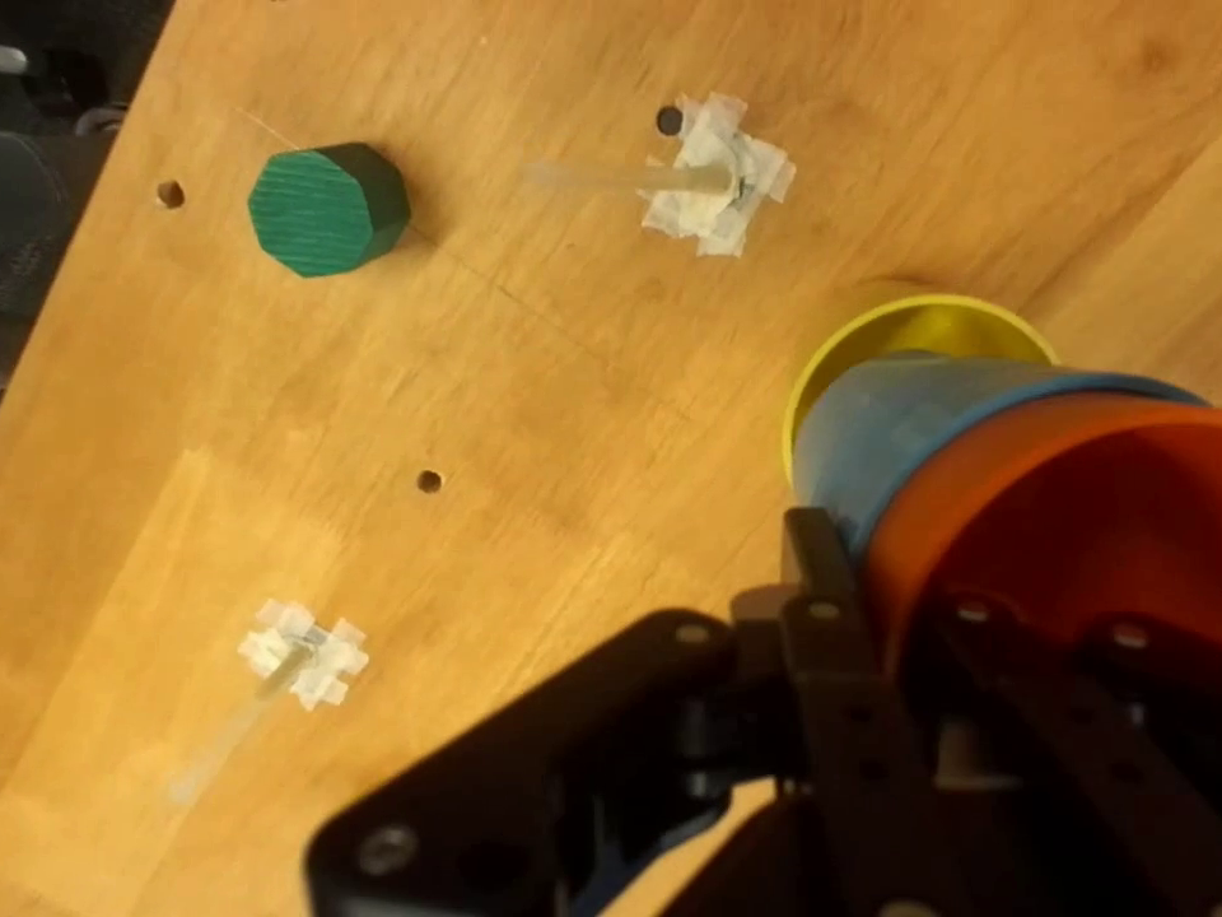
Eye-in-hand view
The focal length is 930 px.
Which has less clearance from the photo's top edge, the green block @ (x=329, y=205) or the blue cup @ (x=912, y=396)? the green block
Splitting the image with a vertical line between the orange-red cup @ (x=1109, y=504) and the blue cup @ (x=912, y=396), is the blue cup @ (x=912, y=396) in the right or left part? left
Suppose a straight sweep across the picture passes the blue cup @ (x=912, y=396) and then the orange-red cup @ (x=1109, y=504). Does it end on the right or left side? right
